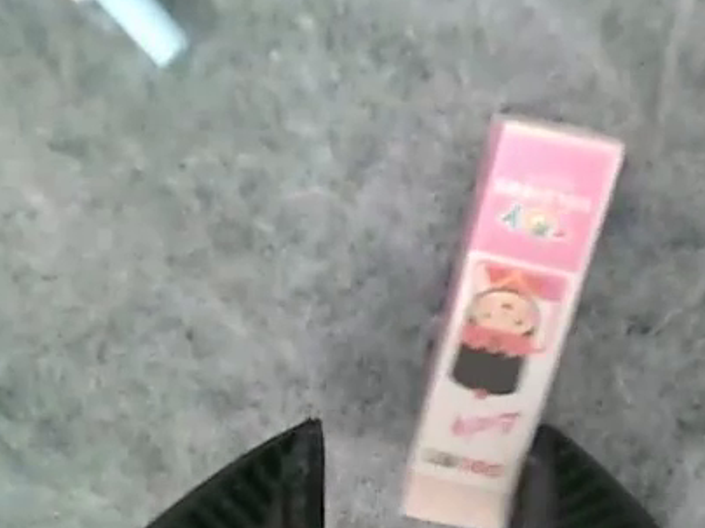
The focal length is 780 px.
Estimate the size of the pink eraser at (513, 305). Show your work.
Real size ~ 6.3 cm
Opposite edges: (456, 524), (561, 126)
Size in the image = sqrt((561 - 456)**2 + (524 - 126)**2) = 412 px
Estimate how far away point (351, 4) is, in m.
0.109
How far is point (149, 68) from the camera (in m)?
0.111
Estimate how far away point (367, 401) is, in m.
0.128
